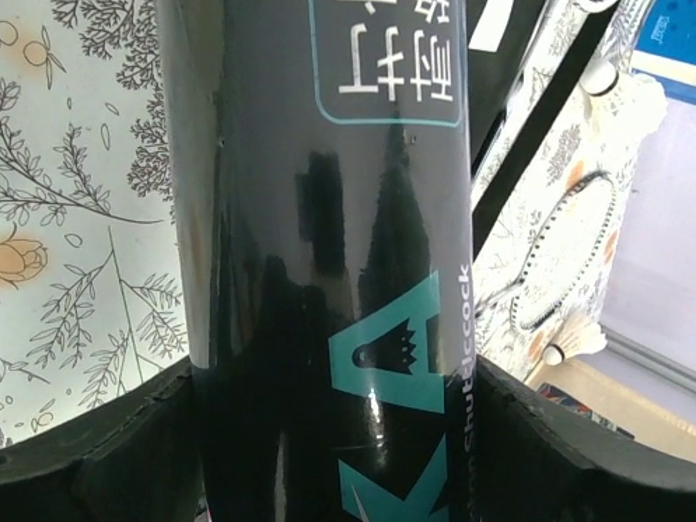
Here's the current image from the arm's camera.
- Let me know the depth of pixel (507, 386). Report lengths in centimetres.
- 11.2 centimetres
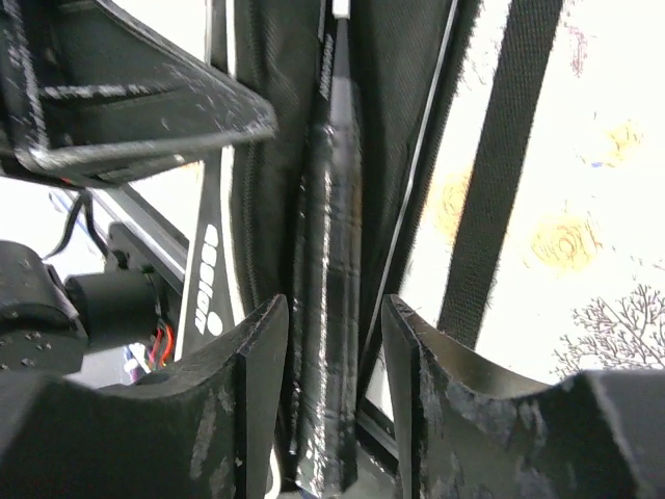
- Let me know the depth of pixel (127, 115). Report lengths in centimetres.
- 14.6 centimetres
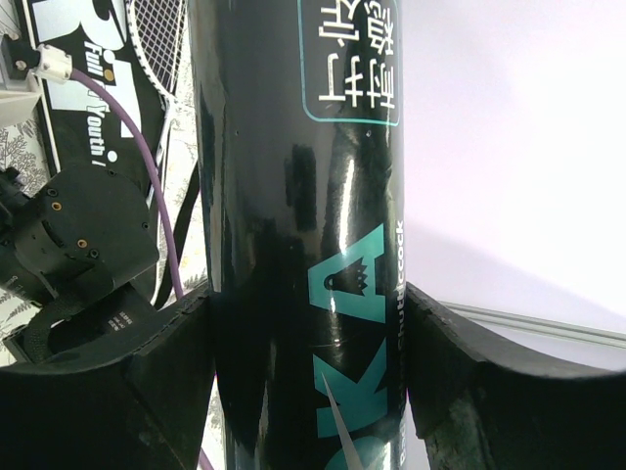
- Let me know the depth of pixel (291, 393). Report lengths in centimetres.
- 10.1 centimetres
